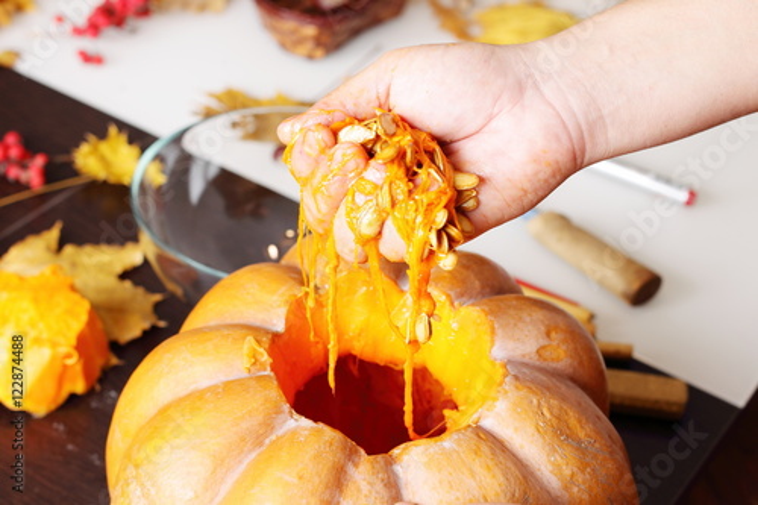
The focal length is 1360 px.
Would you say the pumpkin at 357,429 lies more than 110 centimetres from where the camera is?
nope

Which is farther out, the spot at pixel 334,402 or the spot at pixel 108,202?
spot at pixel 108,202

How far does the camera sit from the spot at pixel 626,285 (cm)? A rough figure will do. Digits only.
90

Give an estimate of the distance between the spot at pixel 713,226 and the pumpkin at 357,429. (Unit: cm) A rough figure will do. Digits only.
39

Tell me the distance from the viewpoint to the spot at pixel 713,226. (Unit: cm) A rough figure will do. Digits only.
99

